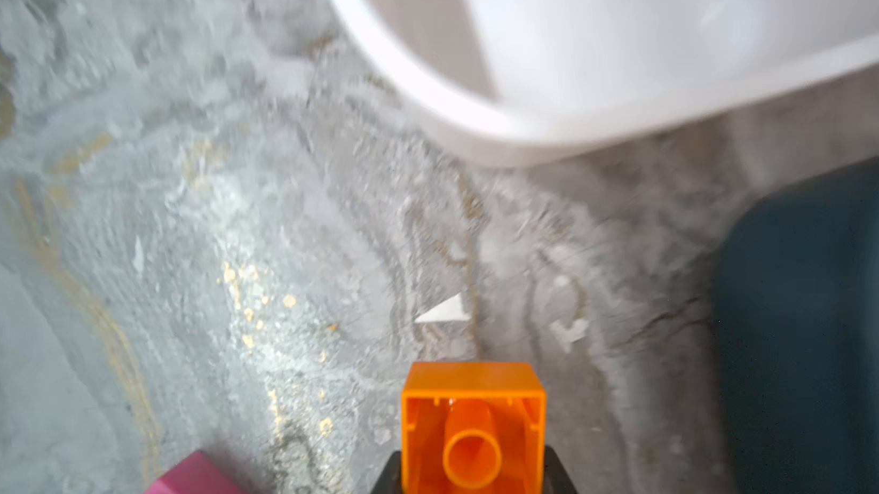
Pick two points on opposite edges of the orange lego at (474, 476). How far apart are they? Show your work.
Actual size: about 3.0 cm
Endpoints: (401, 476), (542, 477)
Size in pixels = sqrt((542 - 401)^2 + (477 - 476)^2) = 141 px
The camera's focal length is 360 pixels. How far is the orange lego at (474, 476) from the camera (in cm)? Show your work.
Distance from the camera = focal length * actual size / size in pixels = 360 * 3.0 / 141 = 7.7 cm
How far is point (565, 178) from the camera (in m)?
0.139
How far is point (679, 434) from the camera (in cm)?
14.2
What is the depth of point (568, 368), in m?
0.139
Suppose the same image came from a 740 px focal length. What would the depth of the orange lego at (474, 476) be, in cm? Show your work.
Distance from the camera = focal length * actual size / size in pixels = 740 * 3.0 / 141 = 15.7 cm
